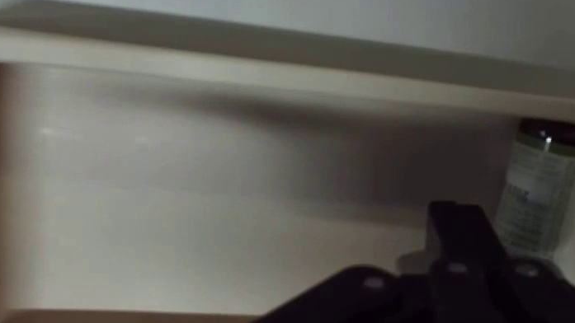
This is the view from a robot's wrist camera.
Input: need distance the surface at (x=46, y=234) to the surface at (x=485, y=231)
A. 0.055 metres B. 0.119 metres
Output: B
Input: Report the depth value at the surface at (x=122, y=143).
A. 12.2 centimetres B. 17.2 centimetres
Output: B
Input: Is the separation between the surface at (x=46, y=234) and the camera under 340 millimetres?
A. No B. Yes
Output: B
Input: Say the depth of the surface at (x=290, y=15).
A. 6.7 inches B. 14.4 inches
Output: A
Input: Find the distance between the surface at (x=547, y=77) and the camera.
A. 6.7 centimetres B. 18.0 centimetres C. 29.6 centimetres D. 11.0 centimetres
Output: B
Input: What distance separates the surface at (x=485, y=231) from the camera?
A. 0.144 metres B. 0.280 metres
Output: A
